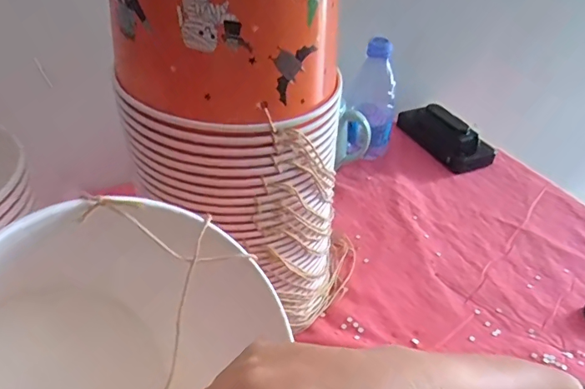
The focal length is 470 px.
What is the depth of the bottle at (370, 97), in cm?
65.5
